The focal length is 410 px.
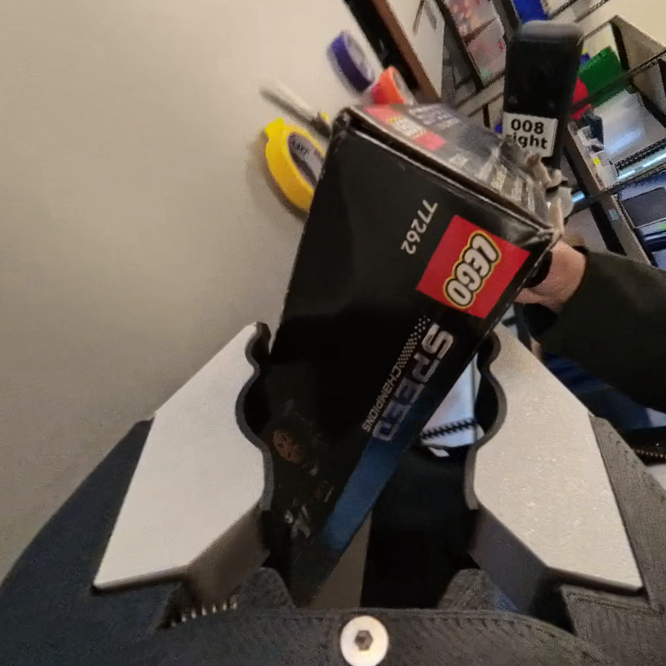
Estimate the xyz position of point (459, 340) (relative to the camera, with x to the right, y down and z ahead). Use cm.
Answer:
(3.5, 0.3, 10.7)

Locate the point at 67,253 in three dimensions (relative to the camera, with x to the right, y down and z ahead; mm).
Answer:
(-155, -44, 269)

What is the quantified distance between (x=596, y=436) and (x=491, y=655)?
5.2 cm

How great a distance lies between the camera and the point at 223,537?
0.218ft

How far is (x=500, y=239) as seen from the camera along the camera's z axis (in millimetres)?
93

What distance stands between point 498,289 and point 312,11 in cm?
86.3

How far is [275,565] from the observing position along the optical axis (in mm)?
159

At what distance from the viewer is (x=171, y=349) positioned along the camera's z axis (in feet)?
0.967

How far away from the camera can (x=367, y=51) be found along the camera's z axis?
3.146ft

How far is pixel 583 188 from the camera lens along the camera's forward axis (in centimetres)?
250.1

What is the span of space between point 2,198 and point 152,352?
113 mm

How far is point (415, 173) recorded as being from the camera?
9.3 cm

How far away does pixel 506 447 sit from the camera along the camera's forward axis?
77 mm

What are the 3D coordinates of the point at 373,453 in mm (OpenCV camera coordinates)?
(15, 40, 130)

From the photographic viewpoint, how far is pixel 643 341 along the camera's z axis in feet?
1.153
